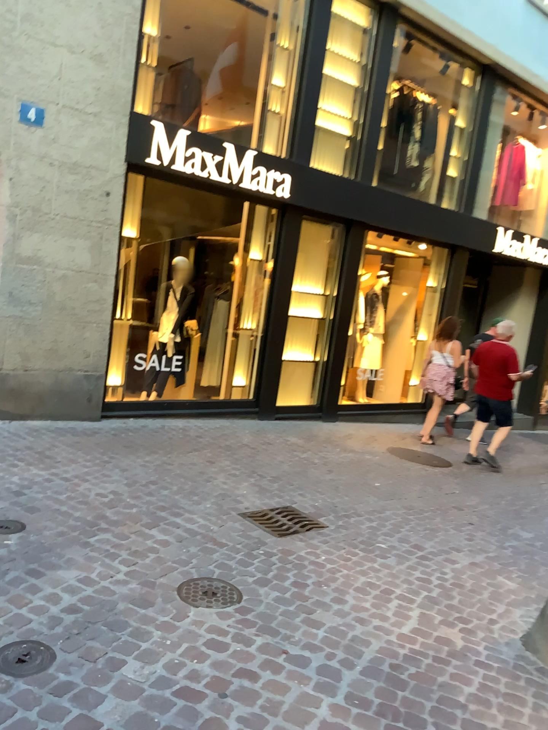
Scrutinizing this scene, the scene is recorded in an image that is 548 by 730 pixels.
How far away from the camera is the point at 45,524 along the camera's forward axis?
10.4 ft

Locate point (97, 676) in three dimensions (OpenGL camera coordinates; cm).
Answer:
(-59, -107, -203)

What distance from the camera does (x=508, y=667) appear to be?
247 centimetres

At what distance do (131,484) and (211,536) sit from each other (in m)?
0.87

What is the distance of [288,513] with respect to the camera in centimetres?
408

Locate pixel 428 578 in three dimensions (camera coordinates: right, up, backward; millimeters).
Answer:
(846, -1211, -3309)

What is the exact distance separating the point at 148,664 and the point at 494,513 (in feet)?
11.1

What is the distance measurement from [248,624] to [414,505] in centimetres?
242

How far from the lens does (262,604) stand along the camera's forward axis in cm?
272

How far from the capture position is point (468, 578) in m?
3.39

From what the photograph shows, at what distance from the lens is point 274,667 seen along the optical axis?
2.21 m

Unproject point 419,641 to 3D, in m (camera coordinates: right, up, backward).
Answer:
(0.62, -1.21, -2.57)

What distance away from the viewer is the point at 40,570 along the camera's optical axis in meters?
2.69

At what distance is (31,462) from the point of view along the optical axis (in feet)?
13.5

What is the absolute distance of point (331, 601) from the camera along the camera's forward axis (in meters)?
2.85
